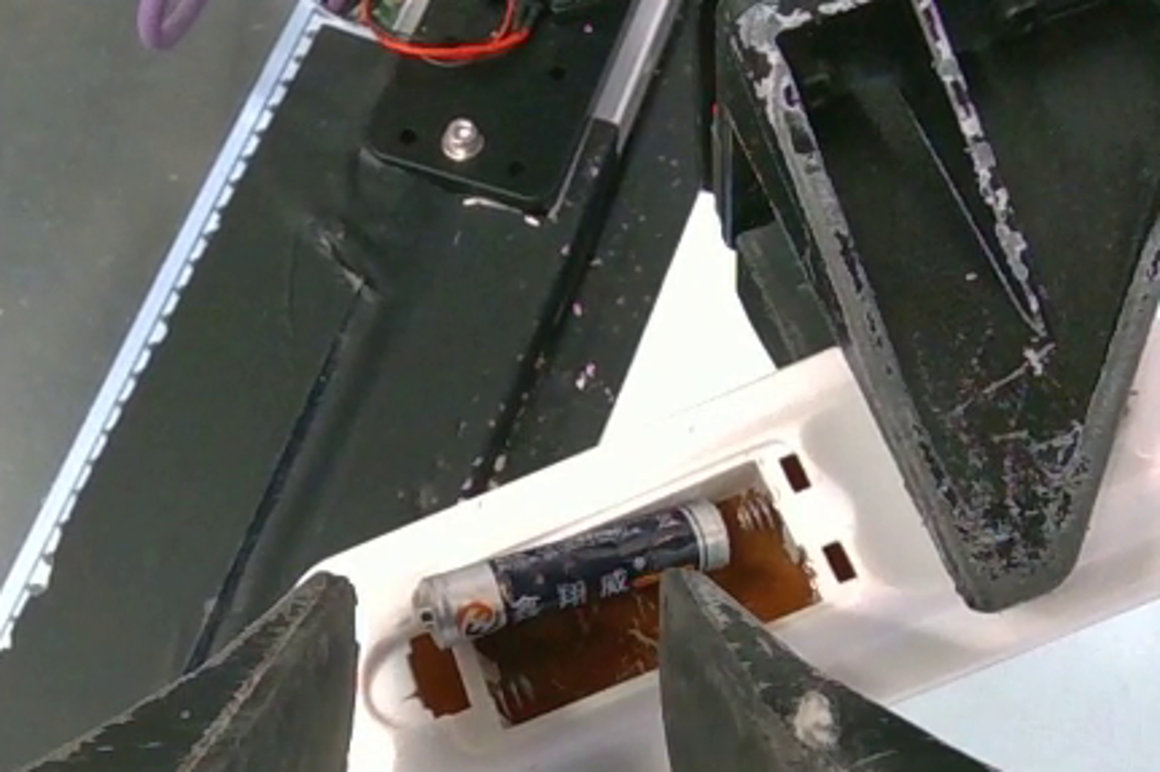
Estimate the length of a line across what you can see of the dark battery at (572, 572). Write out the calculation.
Physical size ≈ 4.4 cm
Edges: (417, 618), (725, 528)
Size in pixels = √((725 - 417)² + (618 - 528)²) = 321 px
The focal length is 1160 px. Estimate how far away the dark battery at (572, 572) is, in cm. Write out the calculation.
Depth = focal length · physical size / size in pixels = 1160 · 4.4 / 321 = 15.9 cm
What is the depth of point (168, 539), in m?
0.37
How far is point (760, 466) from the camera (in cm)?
16.0
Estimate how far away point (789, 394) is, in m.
0.16
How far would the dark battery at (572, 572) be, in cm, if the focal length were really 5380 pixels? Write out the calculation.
Depth = focal length · physical size / size in pixels = 5380 · 4.4 / 321 = 73.7 cm
